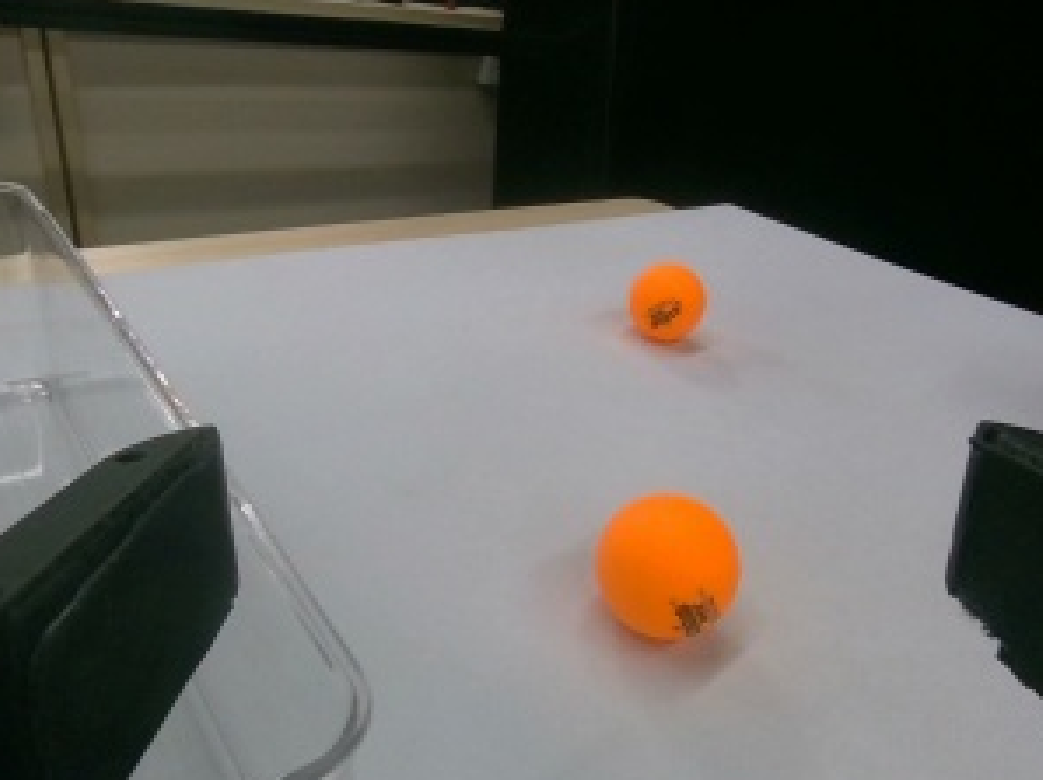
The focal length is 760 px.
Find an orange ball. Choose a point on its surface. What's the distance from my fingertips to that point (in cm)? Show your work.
Where the fingertips would meet: pixel (580, 456), depth ≈ 11.4 cm
Orange ball: pixel (666, 547), depth ≈ 20.0 cm
Forward = object depth - fingertip depth = 20.0 - 11.4 = 8.6 cm
Right of the fingertips ≈ 3.0 cm
Down from the fingertips ≈ 3.0 cm
Total distance = sqrt(forward^2 + right^2 + down^2) = sqrt(8.6^2 + 3.0^2 + 3.0^2) = 9.6 cm
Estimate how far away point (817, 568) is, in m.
0.254
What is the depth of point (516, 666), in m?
0.203
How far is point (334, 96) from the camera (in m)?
1.556
